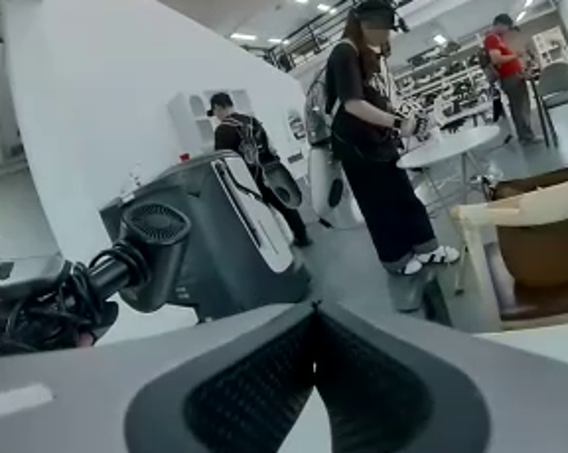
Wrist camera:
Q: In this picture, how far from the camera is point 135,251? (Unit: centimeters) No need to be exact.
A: 30
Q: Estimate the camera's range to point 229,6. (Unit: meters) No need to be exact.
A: 5.93
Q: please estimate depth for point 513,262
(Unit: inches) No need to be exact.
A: 21
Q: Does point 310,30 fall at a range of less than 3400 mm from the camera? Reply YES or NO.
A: NO
